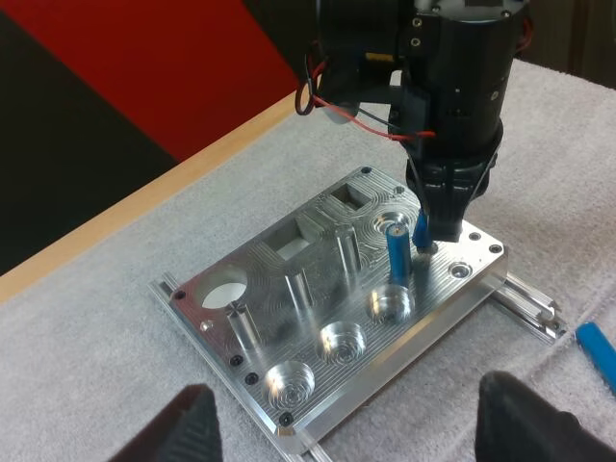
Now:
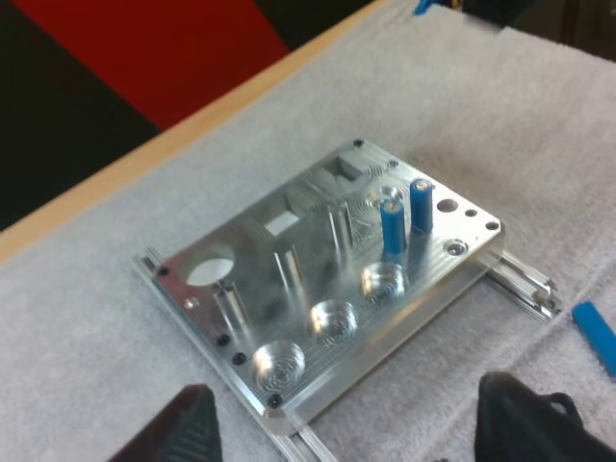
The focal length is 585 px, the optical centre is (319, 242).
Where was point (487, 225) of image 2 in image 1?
[490, 248]
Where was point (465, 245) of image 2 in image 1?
[469, 268]
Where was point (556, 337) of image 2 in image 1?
[561, 357]
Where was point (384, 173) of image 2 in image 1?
[391, 199]
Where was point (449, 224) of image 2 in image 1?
[454, 247]
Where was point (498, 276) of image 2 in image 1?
[503, 298]
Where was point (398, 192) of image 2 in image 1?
[405, 218]
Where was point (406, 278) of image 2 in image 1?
[412, 300]
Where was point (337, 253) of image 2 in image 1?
[345, 276]
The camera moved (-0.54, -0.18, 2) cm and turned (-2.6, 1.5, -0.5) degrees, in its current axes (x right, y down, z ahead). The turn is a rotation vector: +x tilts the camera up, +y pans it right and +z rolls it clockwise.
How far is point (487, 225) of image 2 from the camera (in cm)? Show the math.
Match in image 1: (490, 248)
Lens distortion: small
Without the rotation = (490, 248) rotated by (2.6, -1.5, 0.5) degrees = (474, 223)
Shift in x = 474 - 487 = -13 px
Pixels from centre = 474 - 319 = 155 px
Depth = (focal length * move right - pixels from centre * move ahead) / shift = (585 * (-0.54) - 155 * 2) / (-13) = (-315.9 - 310) / (-13) = -625.9 / (-13) = 48.1 cm
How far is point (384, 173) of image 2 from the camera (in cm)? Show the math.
Match in image 1: (391, 199)
Lens distortion: small
Without the rotation = (391, 199) rotated by (2.6, -1.5, 0.5) degrees = (376, 173)
Shift in x = 376 - 384 = -8 px, too small to triangulate
Estimated depth ≈ 53.7 cm
